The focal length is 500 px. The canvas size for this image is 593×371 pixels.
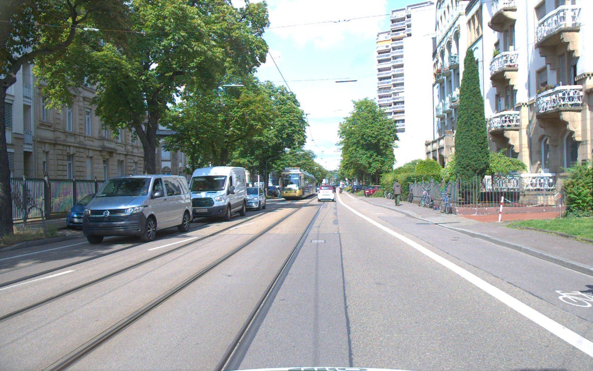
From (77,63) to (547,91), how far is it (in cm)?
2144

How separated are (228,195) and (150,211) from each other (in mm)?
8169

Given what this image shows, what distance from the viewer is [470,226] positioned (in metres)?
17.2

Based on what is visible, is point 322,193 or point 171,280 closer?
point 171,280

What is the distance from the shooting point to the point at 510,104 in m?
31.8

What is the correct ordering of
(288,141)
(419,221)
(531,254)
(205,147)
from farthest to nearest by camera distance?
(288,141) > (205,147) > (419,221) > (531,254)

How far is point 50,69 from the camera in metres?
20.1

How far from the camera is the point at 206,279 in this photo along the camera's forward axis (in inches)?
323

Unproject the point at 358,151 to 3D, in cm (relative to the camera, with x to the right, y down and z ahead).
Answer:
(821, -423, 7211)

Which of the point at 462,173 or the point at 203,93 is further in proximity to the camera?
the point at 203,93

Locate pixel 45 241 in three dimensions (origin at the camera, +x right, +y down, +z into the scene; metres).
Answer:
(-8.24, 1.80, 16.07)

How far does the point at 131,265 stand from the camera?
10.0 m

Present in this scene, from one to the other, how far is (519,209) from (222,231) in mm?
13234

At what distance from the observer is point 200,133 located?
120ft

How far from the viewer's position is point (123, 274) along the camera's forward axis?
902cm

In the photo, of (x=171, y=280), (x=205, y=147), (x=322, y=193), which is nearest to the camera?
(x=171, y=280)

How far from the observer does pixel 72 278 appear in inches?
349

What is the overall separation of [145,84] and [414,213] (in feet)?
48.2

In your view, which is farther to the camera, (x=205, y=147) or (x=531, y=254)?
(x=205, y=147)

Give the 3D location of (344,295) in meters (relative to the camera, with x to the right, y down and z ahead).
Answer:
(0.59, 1.49, 6.92)

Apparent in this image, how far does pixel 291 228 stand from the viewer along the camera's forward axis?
59.1 feet

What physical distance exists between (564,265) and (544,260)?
0.56 m

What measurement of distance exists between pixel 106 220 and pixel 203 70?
61.0 ft
